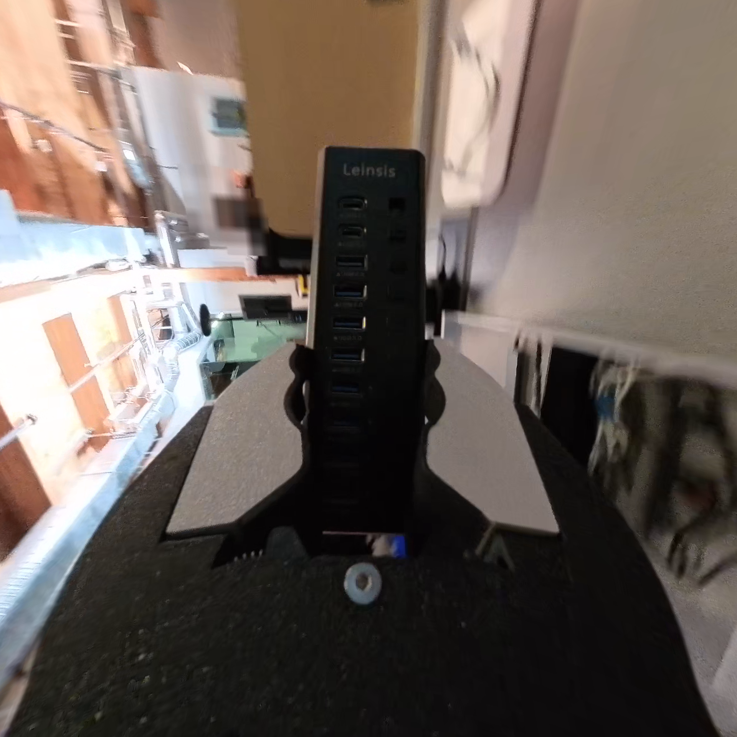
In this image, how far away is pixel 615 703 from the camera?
0.125ft

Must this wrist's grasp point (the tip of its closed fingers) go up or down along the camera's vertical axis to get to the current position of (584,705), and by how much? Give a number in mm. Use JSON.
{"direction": "down", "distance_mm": 51}

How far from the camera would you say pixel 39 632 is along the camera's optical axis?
7.224 feet

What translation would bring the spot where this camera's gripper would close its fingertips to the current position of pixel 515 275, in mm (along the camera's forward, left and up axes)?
(256, -191, 111)

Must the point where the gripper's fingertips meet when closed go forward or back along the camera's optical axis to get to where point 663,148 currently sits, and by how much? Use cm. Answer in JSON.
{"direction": "forward", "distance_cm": 9.3}

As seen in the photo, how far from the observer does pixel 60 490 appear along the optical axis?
324.2cm

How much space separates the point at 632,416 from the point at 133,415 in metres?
5.360

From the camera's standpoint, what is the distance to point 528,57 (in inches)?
13.65

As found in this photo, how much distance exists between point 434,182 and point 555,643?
66.0 centimetres

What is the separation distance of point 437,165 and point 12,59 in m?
5.436

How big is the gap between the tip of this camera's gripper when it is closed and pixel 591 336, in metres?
0.277

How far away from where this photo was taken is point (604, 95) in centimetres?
27.3

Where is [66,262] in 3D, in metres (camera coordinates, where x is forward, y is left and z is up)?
(2.463, 2.402, 0.845)

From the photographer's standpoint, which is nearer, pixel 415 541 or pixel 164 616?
pixel 164 616

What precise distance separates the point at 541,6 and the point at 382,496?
1.666 feet

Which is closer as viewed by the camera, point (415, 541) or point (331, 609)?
point (331, 609)

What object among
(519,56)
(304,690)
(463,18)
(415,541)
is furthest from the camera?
(463,18)

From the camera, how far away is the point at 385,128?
0.352 meters

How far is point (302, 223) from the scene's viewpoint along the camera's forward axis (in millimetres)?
421

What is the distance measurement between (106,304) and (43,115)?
2.159 meters

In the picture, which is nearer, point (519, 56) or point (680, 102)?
point (680, 102)

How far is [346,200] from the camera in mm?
135

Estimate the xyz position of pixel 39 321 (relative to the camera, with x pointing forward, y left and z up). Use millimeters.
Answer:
(2532, 2692, 388)

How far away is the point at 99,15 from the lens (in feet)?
11.393

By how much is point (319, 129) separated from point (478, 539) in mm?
451

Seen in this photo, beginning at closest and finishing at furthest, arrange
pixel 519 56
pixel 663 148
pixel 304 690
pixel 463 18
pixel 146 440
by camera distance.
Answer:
pixel 304 690 < pixel 663 148 < pixel 519 56 < pixel 463 18 < pixel 146 440

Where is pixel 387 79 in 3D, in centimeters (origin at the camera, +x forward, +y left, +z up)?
(33.4, -2.1, 31.2)
